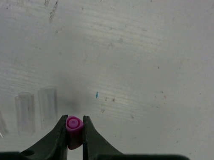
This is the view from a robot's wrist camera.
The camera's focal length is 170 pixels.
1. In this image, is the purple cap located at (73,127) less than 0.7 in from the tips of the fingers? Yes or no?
No.
